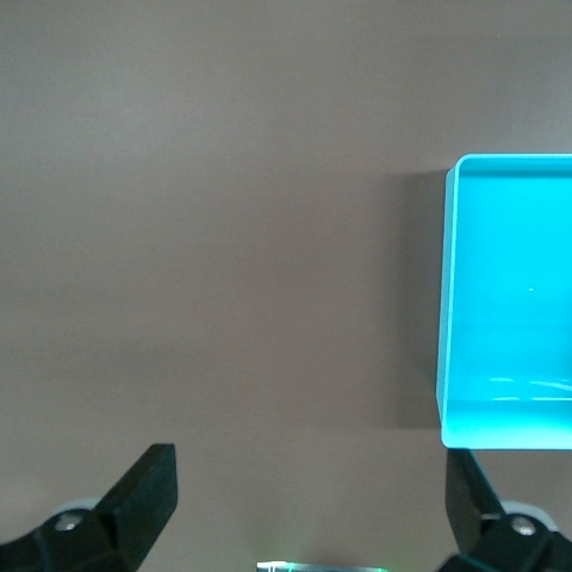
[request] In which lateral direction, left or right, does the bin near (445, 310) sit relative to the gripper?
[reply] right
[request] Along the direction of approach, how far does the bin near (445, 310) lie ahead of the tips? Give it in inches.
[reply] 14.5 in
